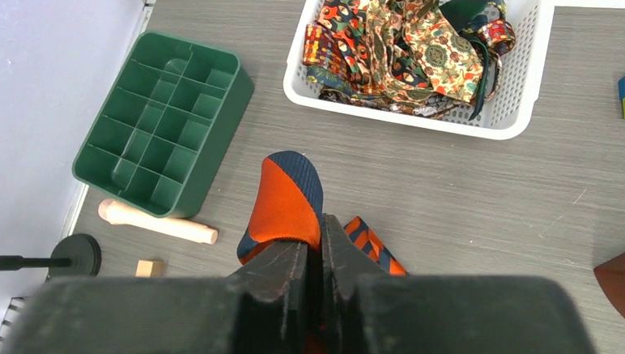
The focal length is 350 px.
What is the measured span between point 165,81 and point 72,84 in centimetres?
19.6

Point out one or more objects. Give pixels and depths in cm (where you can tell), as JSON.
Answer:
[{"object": "wooden peg", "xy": [155, 223], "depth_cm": 62.2}, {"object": "tie", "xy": [289, 200]}, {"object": "white mesh basket", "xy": [507, 119]}]

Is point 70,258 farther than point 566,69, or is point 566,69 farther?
point 70,258

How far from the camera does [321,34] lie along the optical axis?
20.95 inches

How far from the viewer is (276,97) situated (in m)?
0.66

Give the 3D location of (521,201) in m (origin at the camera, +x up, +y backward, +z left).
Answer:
(-0.036, -0.512, -0.314)

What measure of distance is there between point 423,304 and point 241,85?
2.066 ft

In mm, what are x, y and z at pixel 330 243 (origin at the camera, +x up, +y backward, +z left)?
(-19, -101, -5)

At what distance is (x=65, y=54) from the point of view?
2.331 ft

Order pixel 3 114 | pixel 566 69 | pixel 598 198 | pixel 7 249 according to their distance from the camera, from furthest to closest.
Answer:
pixel 7 249
pixel 3 114
pixel 566 69
pixel 598 198

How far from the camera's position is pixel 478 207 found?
1.725ft

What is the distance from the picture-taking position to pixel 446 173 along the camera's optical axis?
550 millimetres

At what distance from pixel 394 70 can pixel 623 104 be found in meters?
0.34

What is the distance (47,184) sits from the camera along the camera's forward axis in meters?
0.72

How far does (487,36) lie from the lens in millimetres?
518

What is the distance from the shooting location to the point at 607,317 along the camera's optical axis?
1.22 inches

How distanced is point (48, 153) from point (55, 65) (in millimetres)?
175

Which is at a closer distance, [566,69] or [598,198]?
[598,198]
